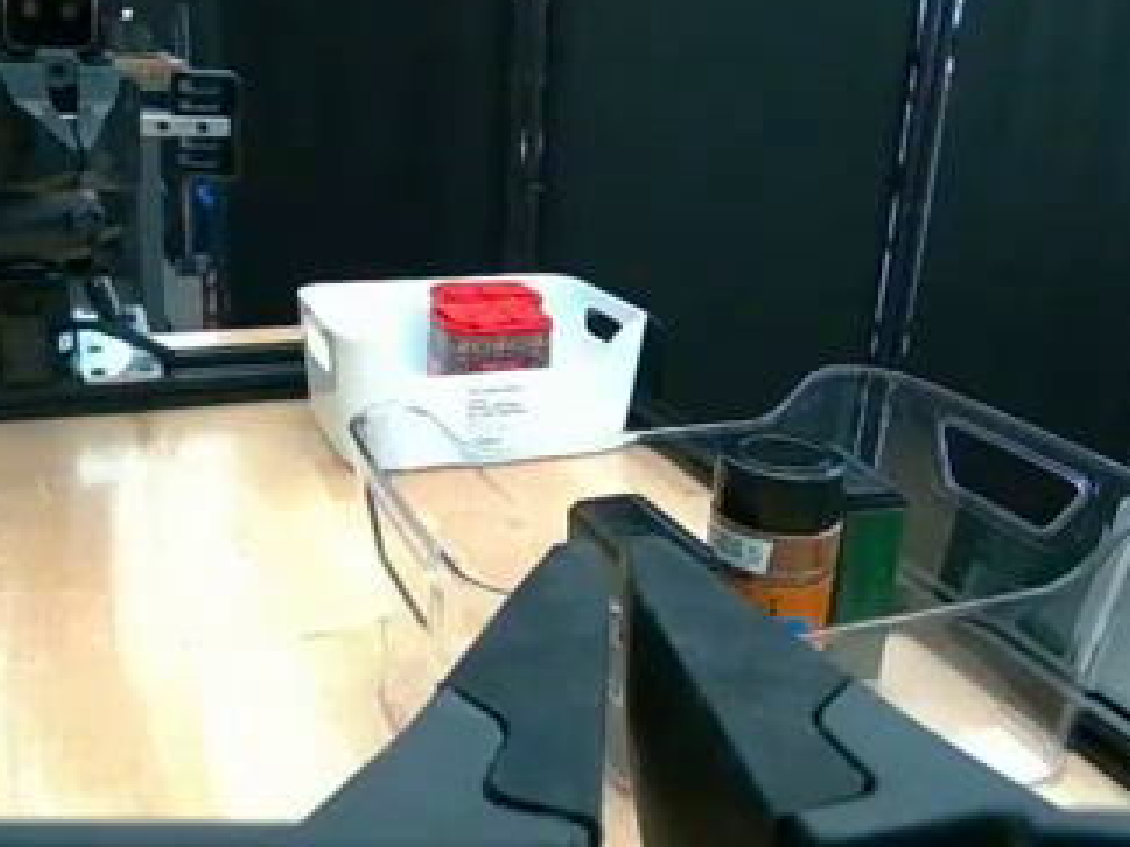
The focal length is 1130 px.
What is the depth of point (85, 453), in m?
0.67
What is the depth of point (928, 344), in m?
1.71
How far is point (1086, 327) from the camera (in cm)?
181.5
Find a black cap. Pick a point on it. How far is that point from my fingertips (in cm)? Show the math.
Where the fingertips would meet: pixel (599, 583), depth ~ 10.9 cm
Black cap: pixel (781, 470), depth ~ 38.0 cm
Forward = object depth - fingertip depth = 38.0 - 10.9 = 27.1 cm
Right of the fingertips ~ 8.8 cm
Down from the fingertips ~ 0.8 cm
Total distance = sqrt(forward**2 + right**2 + down**2) = sqrt(27.1**2 + 8.8**2 + 0.8**2) = 28.5 cm
